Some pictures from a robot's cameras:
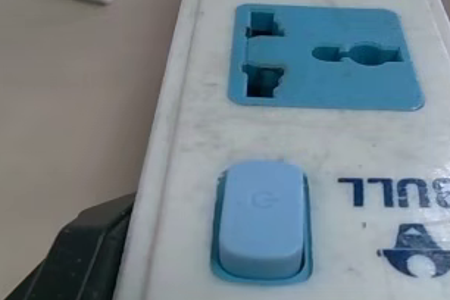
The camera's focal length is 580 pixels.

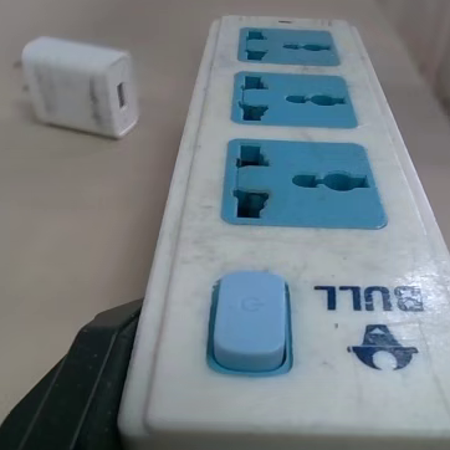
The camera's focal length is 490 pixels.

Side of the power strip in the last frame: right.
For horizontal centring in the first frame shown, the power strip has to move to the left.
